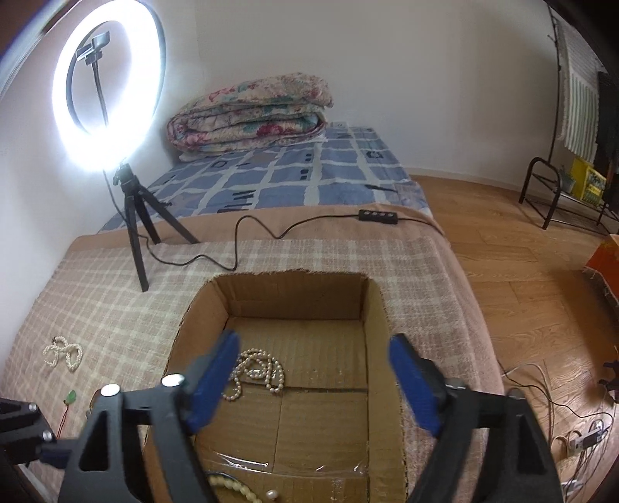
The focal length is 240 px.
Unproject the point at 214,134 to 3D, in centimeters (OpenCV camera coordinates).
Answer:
(-42.2, -58.8, 85.8)

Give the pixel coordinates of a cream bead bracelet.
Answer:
(236, 488)

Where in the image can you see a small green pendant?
[70, 396]

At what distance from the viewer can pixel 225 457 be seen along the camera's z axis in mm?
148

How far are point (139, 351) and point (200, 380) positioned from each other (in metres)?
0.252

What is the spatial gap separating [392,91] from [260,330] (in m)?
1.448

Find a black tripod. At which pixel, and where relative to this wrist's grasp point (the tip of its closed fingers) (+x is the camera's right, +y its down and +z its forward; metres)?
(134, 217), offset (-0.279, -0.118, 0.163)

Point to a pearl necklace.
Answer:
(257, 372)

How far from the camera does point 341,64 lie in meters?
0.965

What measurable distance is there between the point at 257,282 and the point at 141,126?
0.244 m

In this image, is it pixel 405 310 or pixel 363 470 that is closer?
pixel 363 470

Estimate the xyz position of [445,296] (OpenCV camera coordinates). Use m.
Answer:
(0.163, 0.033, 0.254)

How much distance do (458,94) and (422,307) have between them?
4.961 ft

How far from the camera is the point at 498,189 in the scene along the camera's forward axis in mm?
1241

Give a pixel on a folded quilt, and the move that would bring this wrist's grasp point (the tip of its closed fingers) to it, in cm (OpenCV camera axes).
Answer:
[252,112], offset (-24.5, -68.1, 68.0)

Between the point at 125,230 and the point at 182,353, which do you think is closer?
the point at 182,353

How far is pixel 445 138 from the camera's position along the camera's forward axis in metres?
1.174

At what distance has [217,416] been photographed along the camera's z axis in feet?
0.583

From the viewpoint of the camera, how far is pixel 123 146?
21.0 cm

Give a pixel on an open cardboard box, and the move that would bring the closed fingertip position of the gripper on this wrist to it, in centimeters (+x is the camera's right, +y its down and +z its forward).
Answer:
(377, 321), offset (5.6, 0.8, 6.6)

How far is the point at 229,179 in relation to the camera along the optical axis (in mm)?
669

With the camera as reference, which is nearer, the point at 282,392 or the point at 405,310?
the point at 282,392

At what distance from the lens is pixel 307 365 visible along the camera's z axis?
0.214m
